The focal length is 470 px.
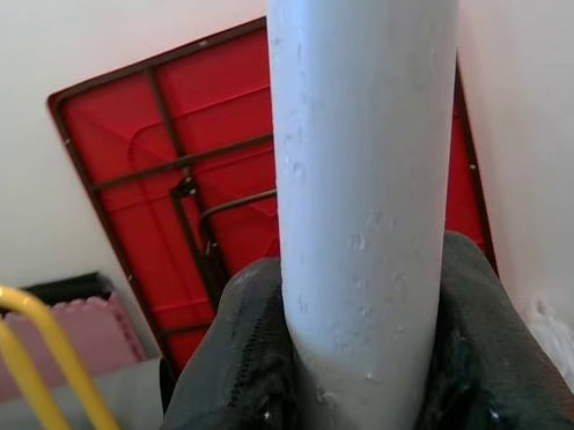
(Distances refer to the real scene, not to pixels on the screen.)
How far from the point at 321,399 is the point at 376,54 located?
0.048 meters

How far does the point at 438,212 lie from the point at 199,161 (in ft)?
3.101

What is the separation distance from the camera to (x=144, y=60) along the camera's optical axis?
93.8 cm

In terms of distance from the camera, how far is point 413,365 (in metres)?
0.064

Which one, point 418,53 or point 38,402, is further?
point 38,402

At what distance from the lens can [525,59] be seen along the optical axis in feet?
2.802

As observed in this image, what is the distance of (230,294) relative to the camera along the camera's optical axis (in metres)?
0.074

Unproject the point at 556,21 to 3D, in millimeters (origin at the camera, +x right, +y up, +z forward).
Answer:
(489, 353, 828)

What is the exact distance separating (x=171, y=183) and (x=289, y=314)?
979mm

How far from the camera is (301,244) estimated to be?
6.2 cm

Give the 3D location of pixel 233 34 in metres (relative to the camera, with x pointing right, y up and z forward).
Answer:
(-0.101, 0.346, 0.887)

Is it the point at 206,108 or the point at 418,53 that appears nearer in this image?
the point at 418,53

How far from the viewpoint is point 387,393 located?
64 mm

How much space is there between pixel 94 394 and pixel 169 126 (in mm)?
566

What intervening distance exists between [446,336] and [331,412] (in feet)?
0.062

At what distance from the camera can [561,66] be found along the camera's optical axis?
0.848 metres

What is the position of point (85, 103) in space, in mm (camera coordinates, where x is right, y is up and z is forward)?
(-423, 235, 987)

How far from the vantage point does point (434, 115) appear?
0.204 ft

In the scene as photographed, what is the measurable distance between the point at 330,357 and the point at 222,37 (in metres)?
0.914

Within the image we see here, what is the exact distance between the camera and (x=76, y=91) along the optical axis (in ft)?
3.229

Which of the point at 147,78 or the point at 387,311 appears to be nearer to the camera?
the point at 387,311
